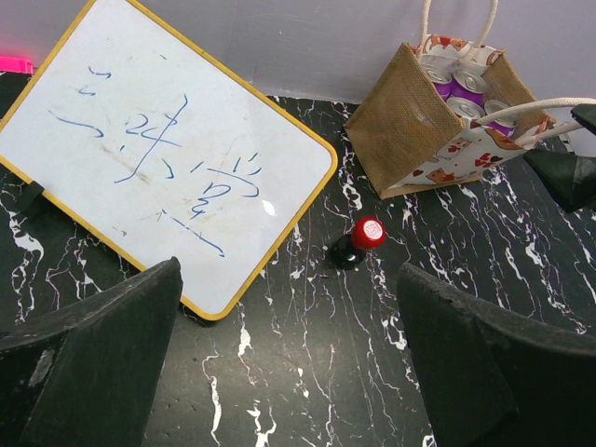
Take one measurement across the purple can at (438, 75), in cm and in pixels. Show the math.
Actual size ≈ 4.9 cm
Endpoints: (431, 65), (450, 93)
Size in the image = √((450 - 431)² + (93 - 65)²) = 34 px
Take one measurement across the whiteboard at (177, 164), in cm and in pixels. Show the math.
Actual size ≈ 29.6 cm
Endpoints: (44, 64), (281, 242)
Size in the image = √((281 - 44)² + (242 - 64)²) = 296 px
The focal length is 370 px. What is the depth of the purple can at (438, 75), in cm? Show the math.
Distance from the camera = focal length · actual size / size in the image = 370 · 4.9 / 34 = 53.3 cm
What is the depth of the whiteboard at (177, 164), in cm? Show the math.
Distance from the camera = focal length · actual size / size in the image = 370 · 29.6 / 296 = 37.0 cm
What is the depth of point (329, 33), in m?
0.497
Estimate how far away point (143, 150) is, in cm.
35.8
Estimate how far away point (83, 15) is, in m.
0.358
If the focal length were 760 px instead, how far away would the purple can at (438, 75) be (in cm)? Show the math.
Distance from the camera = focal length · actual size / size in the image = 760 · 4.9 / 34 = 109.5 cm
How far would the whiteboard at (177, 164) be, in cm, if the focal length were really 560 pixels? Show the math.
Distance from the camera = focal length · actual size / size in the image = 560 · 29.6 / 296 = 56.0 cm
